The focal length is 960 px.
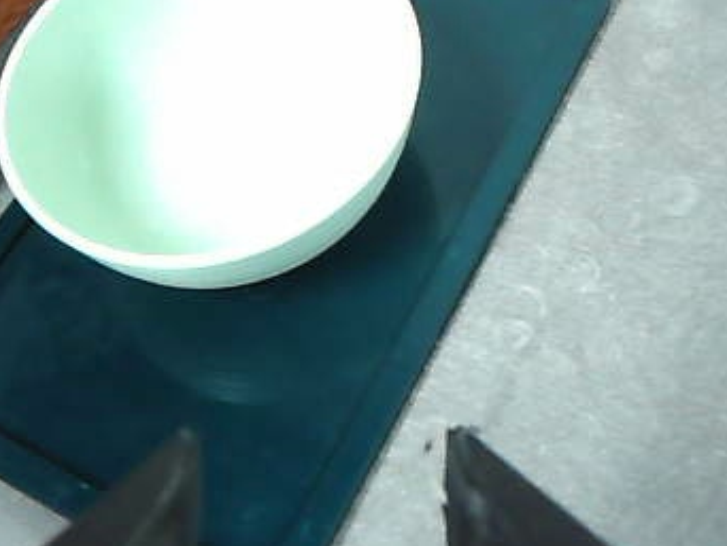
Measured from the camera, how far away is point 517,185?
1.074 feet

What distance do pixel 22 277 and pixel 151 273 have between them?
0.286 feet

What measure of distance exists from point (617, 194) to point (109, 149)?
176mm

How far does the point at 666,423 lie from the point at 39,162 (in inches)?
8.17

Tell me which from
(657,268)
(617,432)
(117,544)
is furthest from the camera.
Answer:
(657,268)

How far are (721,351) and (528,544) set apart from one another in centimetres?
22.4

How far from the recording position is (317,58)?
1.103 feet

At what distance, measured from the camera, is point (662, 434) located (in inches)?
11.41

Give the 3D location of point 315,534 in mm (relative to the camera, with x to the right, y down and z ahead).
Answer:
(-14, 76, 283)

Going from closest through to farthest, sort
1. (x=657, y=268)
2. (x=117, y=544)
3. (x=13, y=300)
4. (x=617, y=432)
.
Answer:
1. (x=117, y=544)
2. (x=617, y=432)
3. (x=657, y=268)
4. (x=13, y=300)

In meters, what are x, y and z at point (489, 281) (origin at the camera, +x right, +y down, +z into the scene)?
(0.041, 0.003, 0.318)

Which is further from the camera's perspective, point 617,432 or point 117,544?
point 617,432

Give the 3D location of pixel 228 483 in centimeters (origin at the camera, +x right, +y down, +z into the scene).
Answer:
(-4.1, 6.4, 29.5)

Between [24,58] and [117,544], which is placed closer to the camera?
[117,544]

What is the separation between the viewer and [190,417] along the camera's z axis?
30.6cm

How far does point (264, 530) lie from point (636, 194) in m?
0.162

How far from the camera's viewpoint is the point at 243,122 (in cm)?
34.5

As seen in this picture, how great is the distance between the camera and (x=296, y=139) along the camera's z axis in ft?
1.110

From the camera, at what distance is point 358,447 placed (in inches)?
11.54

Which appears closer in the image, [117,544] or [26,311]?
[117,544]

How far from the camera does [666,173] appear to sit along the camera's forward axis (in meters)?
0.327

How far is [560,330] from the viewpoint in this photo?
1.008ft

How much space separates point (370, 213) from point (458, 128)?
45 mm
